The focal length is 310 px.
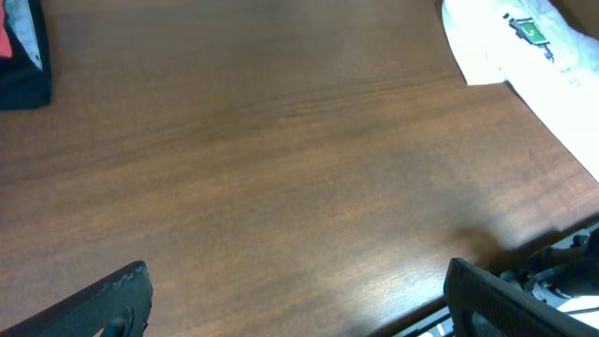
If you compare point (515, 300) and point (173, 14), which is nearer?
point (515, 300)

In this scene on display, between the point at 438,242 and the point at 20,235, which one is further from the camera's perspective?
the point at 438,242

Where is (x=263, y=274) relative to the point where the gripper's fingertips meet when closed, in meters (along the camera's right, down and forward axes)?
(-0.046, 0.098, 0.284)

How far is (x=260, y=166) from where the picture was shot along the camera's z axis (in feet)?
1.426

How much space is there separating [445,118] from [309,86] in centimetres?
25.3

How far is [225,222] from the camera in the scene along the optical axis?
1.292ft

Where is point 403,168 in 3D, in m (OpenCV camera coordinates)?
(0.164, 0.000, 0.485)

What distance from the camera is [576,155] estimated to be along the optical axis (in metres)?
0.580

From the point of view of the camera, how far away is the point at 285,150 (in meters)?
0.453

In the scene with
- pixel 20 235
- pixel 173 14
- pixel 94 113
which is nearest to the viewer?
pixel 20 235

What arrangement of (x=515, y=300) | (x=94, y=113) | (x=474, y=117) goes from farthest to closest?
(x=474, y=117)
(x=94, y=113)
(x=515, y=300)

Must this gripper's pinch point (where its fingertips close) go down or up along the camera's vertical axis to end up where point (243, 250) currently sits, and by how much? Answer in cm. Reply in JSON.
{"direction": "down", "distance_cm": 6.9}

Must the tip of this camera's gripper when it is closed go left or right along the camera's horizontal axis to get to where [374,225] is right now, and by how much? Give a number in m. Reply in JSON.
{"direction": "right", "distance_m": 0.107}

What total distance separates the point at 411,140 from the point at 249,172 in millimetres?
276

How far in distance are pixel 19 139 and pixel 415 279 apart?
55.0 centimetres

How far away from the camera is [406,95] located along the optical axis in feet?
1.796

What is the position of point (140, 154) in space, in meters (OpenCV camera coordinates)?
(-0.214, -0.019, 0.404)

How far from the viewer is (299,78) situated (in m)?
0.510

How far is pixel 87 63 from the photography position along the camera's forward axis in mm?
440

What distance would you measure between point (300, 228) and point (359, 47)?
1.193 feet

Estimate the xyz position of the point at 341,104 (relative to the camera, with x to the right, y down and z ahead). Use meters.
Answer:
(0.067, -0.108, 0.508)

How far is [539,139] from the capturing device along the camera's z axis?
1.894 feet

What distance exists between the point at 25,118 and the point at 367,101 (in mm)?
493

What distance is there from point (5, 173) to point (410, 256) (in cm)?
52.9

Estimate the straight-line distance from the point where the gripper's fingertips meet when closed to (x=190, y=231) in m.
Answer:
0.319

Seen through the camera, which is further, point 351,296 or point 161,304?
point 351,296

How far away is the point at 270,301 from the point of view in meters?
0.370
